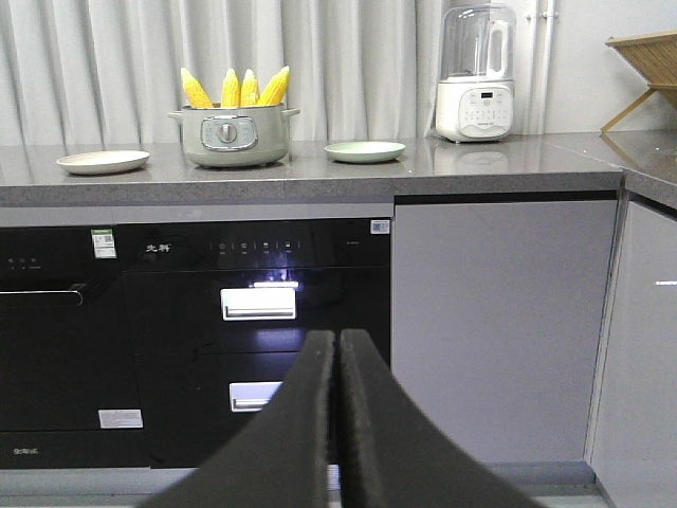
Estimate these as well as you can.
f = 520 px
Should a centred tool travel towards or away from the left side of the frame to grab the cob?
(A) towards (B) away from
(A)

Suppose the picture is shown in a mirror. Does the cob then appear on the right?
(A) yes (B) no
(A)

